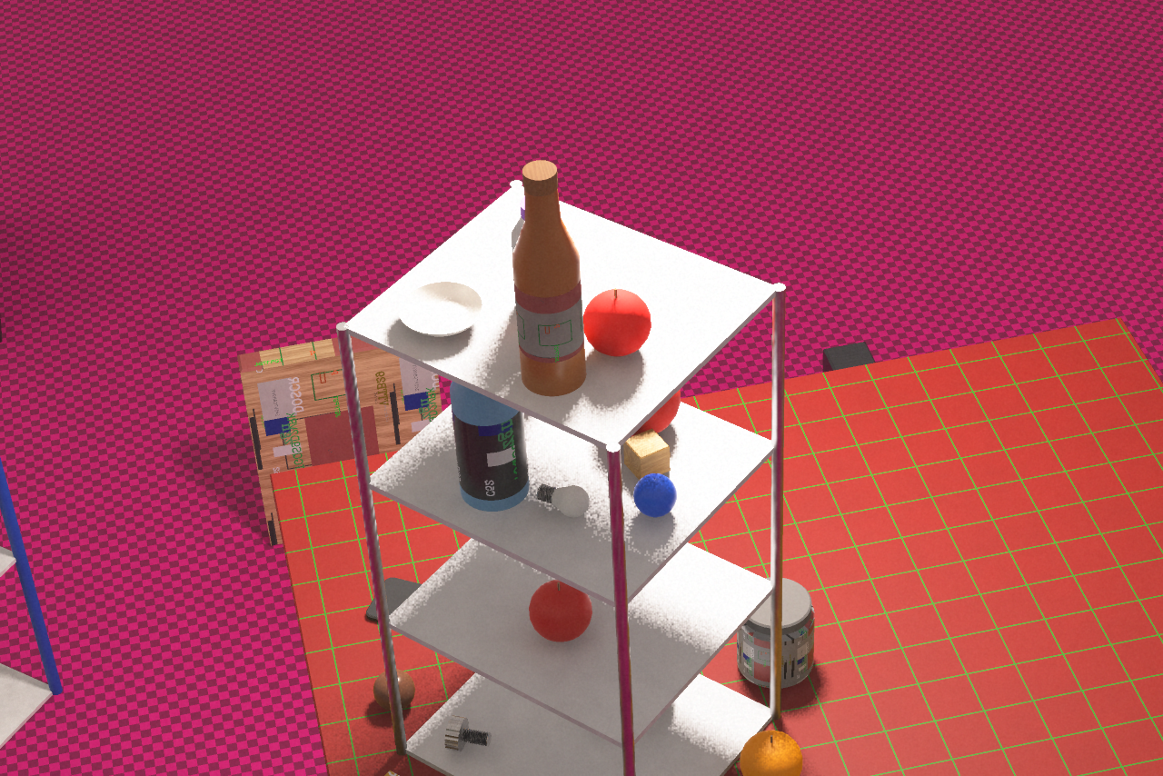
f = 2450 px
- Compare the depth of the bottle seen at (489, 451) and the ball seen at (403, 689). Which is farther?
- the ball
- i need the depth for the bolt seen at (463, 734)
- about 2.70 m
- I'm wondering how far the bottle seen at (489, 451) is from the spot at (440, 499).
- about 0.10 m
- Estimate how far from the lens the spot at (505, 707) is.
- about 2.76 m
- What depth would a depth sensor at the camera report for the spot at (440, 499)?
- about 2.43 m
